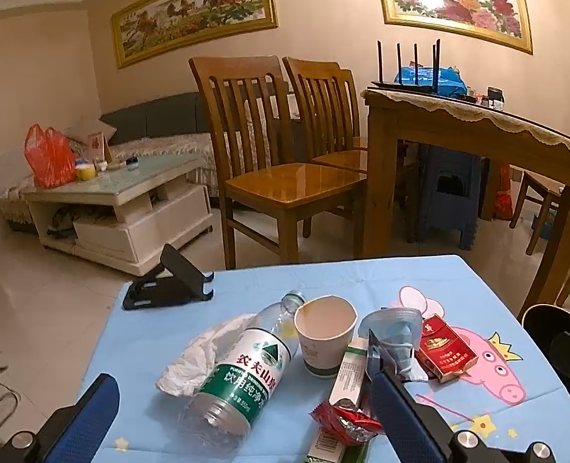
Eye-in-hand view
* **the surface at column 39, row 150 camera depth (inches):** 53.4
* **camera depth of the surface at column 50, row 289 (inches):** 49.7
* **the surface at column 370, row 216 camera distance (inches):** 39.8
* **the surface at column 254, row 410 depth (from camera) (inches):** 9.1
* **the surface at column 235, row 432 depth estimate (inches):** 8.4
